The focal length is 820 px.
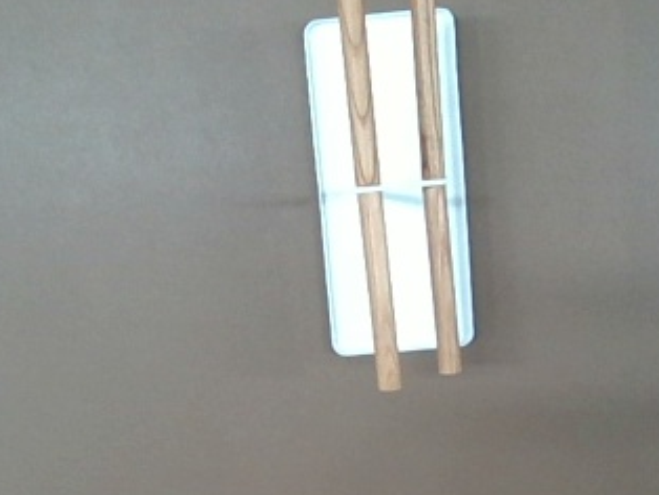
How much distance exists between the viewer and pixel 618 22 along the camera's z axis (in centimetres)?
59.0

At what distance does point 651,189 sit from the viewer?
59.4 cm

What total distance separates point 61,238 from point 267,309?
0.532 feet

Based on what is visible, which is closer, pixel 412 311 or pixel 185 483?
pixel 412 311

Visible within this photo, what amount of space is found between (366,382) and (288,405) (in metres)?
0.062

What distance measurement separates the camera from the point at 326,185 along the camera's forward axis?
1.971ft

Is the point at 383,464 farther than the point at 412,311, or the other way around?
the point at 383,464

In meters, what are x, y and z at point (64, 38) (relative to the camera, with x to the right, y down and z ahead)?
(-0.189, -0.147, 0.612)

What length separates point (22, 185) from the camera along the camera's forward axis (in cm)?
62.0

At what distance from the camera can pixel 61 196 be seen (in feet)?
2.030

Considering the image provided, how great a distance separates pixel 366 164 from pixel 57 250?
0.273 metres

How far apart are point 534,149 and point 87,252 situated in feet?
1.111

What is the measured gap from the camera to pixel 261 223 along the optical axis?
0.612 m

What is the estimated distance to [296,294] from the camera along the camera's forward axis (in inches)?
24.13

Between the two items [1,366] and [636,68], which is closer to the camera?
[636,68]

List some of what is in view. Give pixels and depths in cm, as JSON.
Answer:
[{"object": "rack", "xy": [395, 168], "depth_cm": 56.7}]

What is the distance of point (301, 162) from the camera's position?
23.92 inches

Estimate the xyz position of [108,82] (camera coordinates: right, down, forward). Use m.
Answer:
(-0.159, -0.117, 0.612)
